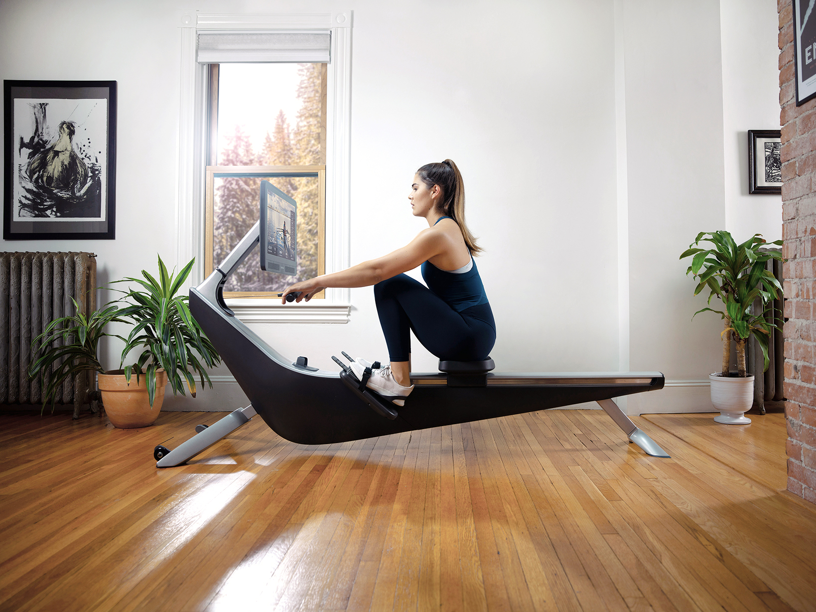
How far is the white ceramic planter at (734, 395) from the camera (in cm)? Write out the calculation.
Edges: (732, 373), (732, 424)
Physical size ≈ 28.4 cm
Size in the image = 424 - 373 = 51 px
Focal length ≈ 470 px
Depth = focal length * physical size / size in the image = 470 * 28.4 / 51 = 261.7 cm
